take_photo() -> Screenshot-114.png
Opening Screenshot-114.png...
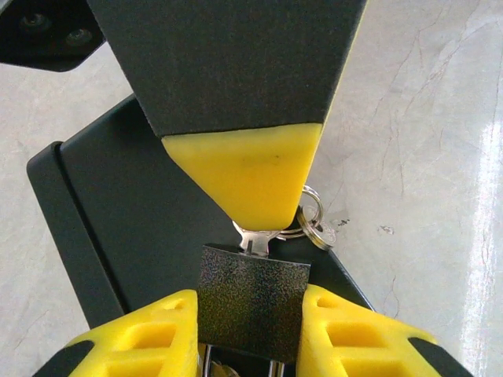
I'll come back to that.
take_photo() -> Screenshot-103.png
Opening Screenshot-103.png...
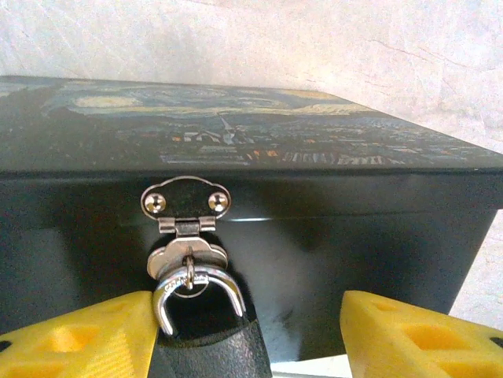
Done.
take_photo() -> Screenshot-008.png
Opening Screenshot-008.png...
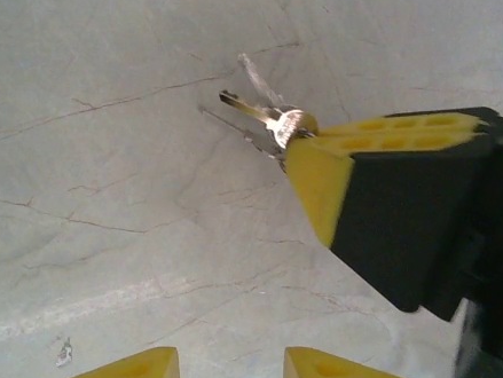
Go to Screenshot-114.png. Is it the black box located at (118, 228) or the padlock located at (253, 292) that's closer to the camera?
the padlock
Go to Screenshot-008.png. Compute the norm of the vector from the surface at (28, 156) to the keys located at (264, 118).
roughly 8.6 centimeters
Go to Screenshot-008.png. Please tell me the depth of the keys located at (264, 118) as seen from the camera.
roughly 17.7 centimeters
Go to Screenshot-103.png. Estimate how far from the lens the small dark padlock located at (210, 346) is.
roughly 8.9 centimeters
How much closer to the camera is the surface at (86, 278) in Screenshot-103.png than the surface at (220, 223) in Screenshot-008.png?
10.8 centimeters
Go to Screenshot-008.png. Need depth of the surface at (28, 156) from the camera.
roughly 14.3 centimeters
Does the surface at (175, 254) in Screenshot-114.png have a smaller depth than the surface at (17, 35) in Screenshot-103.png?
yes
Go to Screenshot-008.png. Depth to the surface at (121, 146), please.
roughly 16.2 centimeters
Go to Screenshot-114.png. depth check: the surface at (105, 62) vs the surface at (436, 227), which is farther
the surface at (105, 62)
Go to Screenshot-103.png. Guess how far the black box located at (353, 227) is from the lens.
roughly 10.0 centimeters
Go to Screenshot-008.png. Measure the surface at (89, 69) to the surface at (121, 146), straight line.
roughly 2.8 centimeters
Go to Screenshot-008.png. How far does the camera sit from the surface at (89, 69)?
roughly 15.0 centimeters
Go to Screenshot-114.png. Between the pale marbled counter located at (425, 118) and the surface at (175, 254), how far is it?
roughly 25.8 centimeters
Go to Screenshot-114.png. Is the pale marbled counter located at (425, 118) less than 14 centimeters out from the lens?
no
